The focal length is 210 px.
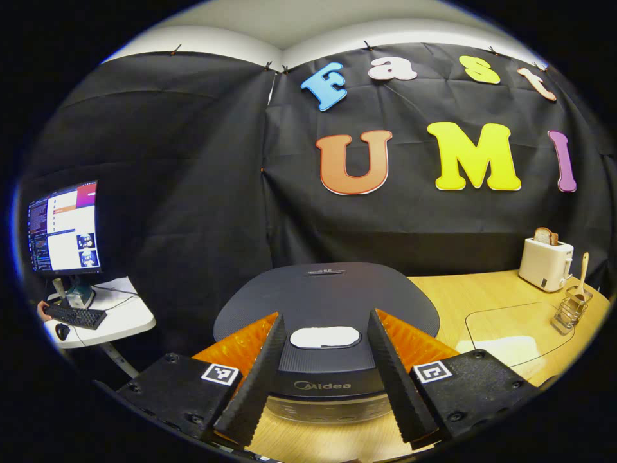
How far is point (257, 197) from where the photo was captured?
3.148 ft

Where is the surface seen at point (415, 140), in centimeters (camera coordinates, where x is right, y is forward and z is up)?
(42.2, 66.8, 42.5)

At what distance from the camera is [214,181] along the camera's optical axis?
2.552 feet

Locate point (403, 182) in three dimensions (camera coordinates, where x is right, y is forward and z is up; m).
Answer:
(0.370, 0.715, 0.222)

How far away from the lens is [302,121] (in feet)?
3.051

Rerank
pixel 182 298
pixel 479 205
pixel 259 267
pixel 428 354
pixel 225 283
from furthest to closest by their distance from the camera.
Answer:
1. pixel 259 267
2. pixel 225 283
3. pixel 182 298
4. pixel 479 205
5. pixel 428 354

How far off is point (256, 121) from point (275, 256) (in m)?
0.821

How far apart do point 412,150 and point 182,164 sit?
918 mm

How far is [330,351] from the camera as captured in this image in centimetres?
12.7

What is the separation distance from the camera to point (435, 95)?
56.3 centimetres

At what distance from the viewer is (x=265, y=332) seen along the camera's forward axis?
0.123 m

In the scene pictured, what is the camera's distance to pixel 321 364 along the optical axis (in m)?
0.114

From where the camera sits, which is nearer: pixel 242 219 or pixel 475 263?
pixel 475 263

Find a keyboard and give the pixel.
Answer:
[74, 315]

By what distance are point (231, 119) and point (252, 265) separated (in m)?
0.815

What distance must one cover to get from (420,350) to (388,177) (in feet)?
2.562

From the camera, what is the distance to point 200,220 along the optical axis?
733 mm

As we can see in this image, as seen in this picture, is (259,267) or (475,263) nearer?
(475,263)
